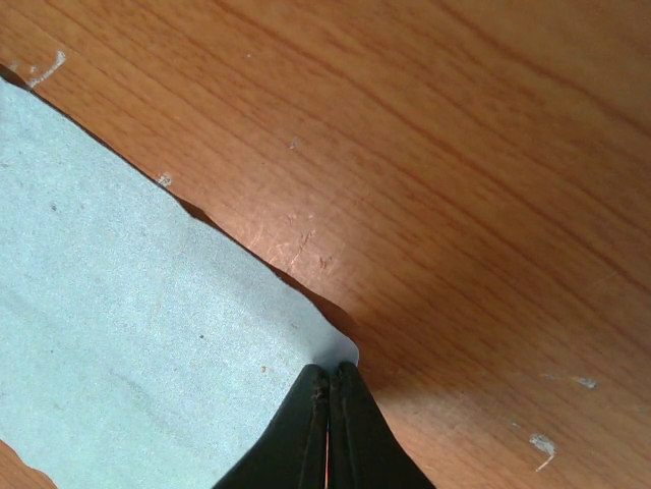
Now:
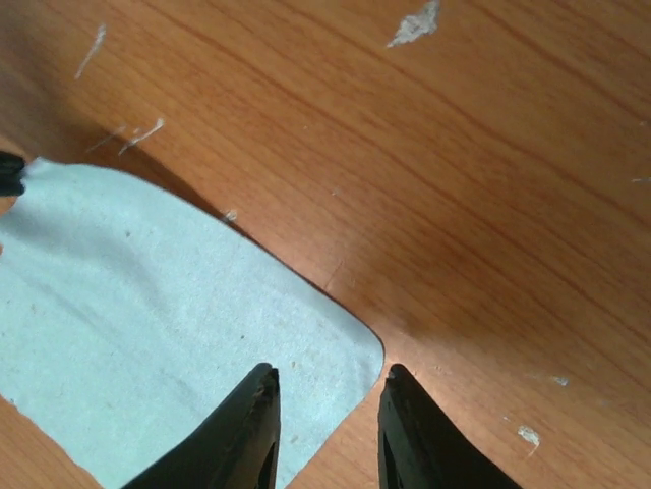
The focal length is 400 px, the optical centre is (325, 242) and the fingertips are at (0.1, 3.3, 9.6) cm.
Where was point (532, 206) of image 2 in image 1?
[563, 157]
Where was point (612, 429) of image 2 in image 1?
[648, 438]
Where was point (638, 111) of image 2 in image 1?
out of view
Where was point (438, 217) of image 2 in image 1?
[432, 176]
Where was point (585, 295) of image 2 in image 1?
[627, 277]
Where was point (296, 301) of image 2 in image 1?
[264, 296]
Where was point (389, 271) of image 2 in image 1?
[368, 248]
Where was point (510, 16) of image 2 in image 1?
out of view
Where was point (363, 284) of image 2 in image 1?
[336, 265]
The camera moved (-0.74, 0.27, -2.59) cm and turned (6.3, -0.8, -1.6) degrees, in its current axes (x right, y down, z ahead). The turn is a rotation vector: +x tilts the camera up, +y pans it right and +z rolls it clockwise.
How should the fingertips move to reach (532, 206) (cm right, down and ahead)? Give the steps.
In image 1: (563, 157)
Lens distortion: small
Corrected for the turn = (563, 157) rotated by (-6.3, 0.8, 1.6) degrees = (568, 208)
Shift in x = 568 − 532 = 36 px
Pixels from centre = 568 − 325 = 243 px
Depth = (focal length × move right − pixels from centre × move ahead) / shift = (400 × (-0.74) − 243 × (-2.59)) / 36 = (-296 − (-629.37)) / 36 = 333.37 / 36 = 9.3 cm
Right of the camera = (x − centre x) × depth / focal length = (532 − 325) × 9.3 / 400 = 4.8 cm
Down from the camera = (y − centre y) × depth / focal length = (206 − 242) × 9.3 / 400 = -0.8 cm
From the fingertips = (right, down, depth) − fingertips = (4.8, -0.8, 9.3) − (0.1, 3.3, 9.6) = (4.7, -4.1, -0.3) cm
Between the fingers? no
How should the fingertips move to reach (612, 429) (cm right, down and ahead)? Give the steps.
In image 1: (648, 438)
Lens distortion: small
Corrected for the turn = (648, 438) rotated by (-6.3, 0.8, 1.6) degrees = (672, 509)
Shift in y = 509 − 429 = 80 px
Pixels from centre = 509 − 242 = 267 px
Depth = (focal length × move down − pixels from centre × move ahead) / shift = (400 × 0.27 − 267 × (-2.59)) / 80 = (108 − (-691.53)) / 80 = 799.53 / 80 = 10.0 cm
Right of the camera = (x − centre x) × depth / focal length = (612 − 325) × 10.0 / 400 = 7.2 cm
Down from the camera = (y − centre y) × depth / focal length = (429 − 242) × 10.0 / 400 = 4.7 cm
From the fingertips = (right, down, depth) − fingertips = (7.2, 4.7, 10.0) − (0.1, 3.3, 9.6) = (7.1, 1.4, 0.4) cm
Between the fingers? no
